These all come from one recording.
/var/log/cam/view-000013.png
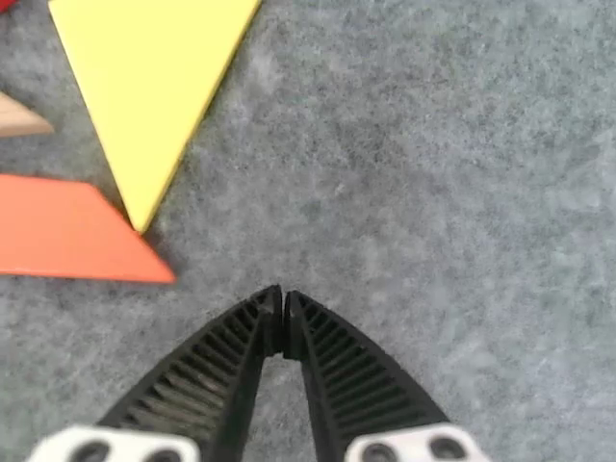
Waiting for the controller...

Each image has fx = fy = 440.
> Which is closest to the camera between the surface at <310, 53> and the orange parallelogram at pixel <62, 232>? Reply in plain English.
The orange parallelogram at pixel <62, 232> is nearer the lens.
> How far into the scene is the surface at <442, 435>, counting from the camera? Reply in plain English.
It's 76 mm away.
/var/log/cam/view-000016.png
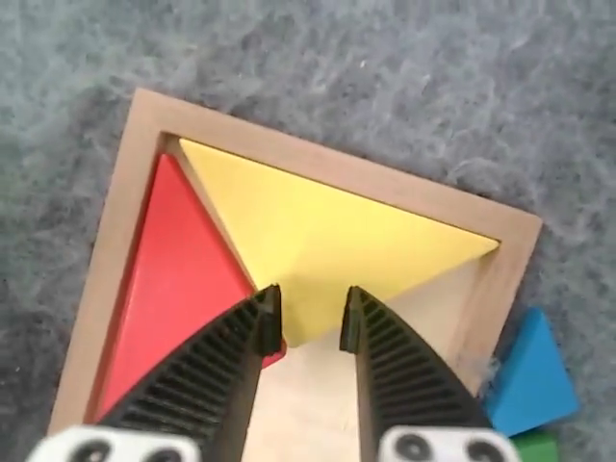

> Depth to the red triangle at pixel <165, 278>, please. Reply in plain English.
Close to 128 mm.
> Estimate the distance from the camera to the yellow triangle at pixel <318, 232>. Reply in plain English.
Its depth is about 127 mm.
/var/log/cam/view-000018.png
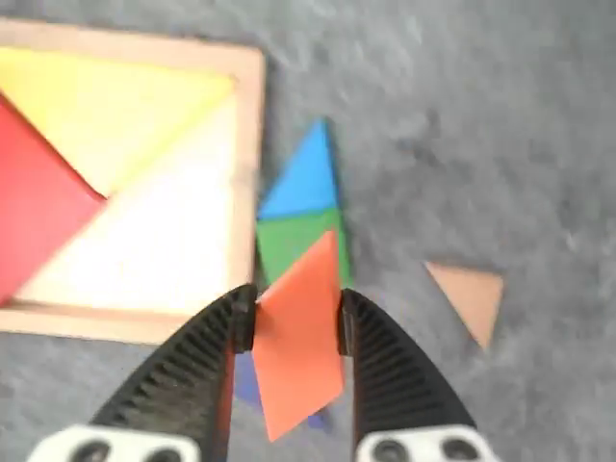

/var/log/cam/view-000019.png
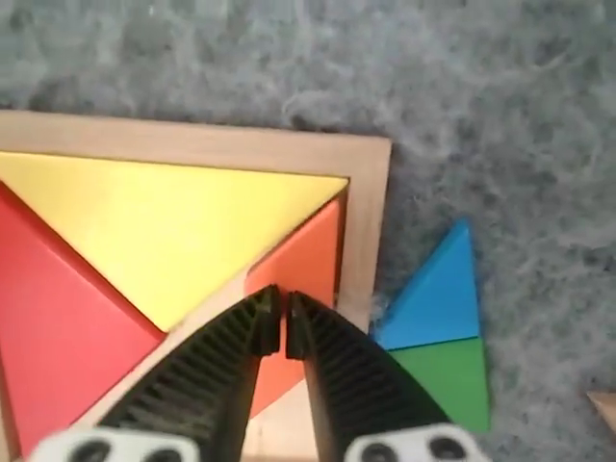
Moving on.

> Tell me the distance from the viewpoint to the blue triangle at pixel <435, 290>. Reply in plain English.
123 mm, roughly.
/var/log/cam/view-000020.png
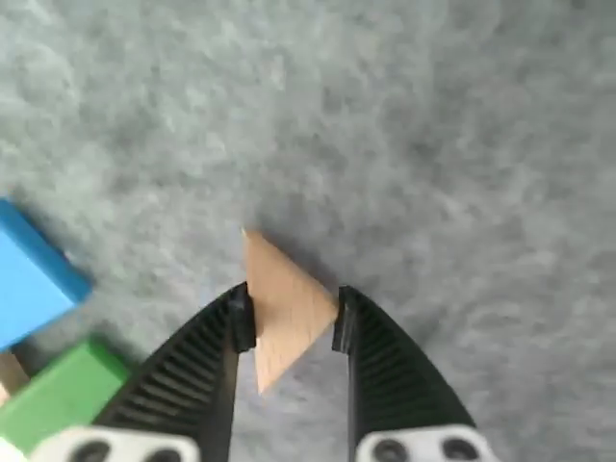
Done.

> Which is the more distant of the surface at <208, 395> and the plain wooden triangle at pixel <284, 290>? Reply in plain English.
The plain wooden triangle at pixel <284, 290> sits farther back.
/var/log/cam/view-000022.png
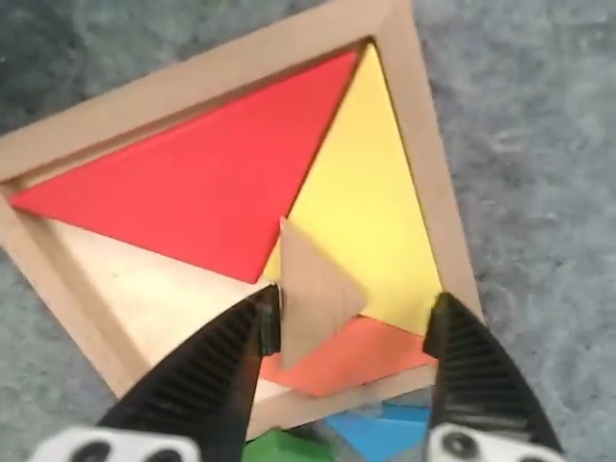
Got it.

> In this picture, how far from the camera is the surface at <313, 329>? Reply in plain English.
It's about 126 mm away.
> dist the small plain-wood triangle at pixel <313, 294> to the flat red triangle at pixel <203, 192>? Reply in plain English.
Straight line: 41 mm.
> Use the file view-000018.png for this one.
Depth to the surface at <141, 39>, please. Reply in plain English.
Maybe 156 mm.
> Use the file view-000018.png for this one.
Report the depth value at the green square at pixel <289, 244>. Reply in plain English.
It's 175 mm away.
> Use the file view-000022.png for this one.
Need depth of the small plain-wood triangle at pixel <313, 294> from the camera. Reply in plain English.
I'd say 123 mm.
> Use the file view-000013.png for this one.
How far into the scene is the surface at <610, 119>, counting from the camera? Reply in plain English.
It's about 174 mm away.
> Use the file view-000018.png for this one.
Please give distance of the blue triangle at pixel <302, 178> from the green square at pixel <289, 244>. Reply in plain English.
Best guess: 27 mm.
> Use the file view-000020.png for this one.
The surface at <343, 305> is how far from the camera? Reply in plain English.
Its depth is about 110 mm.
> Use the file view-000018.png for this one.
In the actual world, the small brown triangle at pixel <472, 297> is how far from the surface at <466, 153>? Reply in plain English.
Approximately 61 mm.
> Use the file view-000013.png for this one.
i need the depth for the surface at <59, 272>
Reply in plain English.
It's roughly 115 mm from the lens.
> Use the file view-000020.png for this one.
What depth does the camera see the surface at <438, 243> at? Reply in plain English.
Approximately 115 mm.
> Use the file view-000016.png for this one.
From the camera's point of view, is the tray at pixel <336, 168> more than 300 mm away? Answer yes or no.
No
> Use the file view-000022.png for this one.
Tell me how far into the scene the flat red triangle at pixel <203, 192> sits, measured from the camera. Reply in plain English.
About 115 mm.
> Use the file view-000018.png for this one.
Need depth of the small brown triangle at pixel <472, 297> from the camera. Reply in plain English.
188 mm or so.
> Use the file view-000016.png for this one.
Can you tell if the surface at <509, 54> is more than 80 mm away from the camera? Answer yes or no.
Yes
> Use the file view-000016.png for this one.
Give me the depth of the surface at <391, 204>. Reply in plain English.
I'd estimate 126 mm.
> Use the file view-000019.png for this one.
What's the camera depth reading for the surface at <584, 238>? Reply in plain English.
It's about 124 mm away.
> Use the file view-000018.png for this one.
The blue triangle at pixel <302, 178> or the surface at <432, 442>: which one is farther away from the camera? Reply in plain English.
The blue triangle at pixel <302, 178>.
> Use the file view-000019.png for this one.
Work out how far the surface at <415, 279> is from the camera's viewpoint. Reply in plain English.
Depth: 126 mm.
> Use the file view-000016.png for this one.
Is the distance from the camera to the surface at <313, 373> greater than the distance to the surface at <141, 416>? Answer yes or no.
Yes
